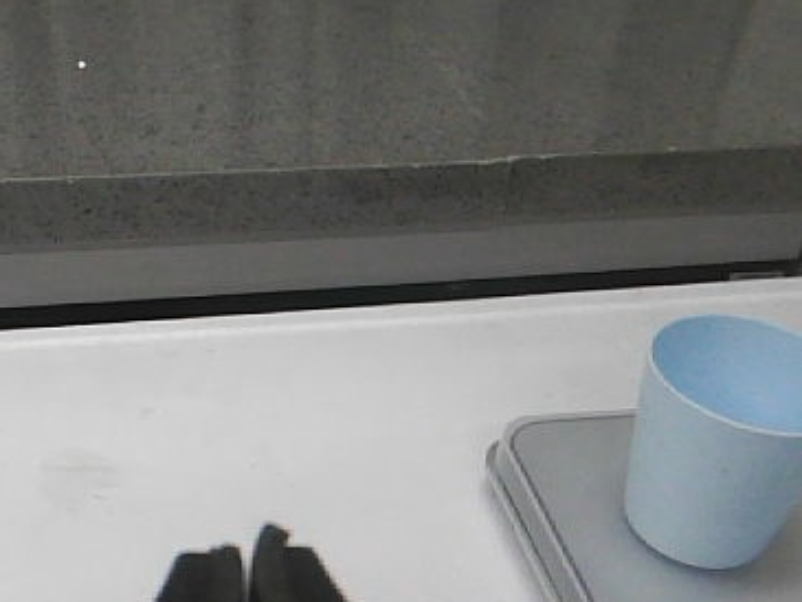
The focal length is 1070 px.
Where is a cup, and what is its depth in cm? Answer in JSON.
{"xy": [752, 396], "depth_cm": 43.8}
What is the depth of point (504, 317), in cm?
64.9
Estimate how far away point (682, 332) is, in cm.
43.1
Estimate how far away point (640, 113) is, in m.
0.66
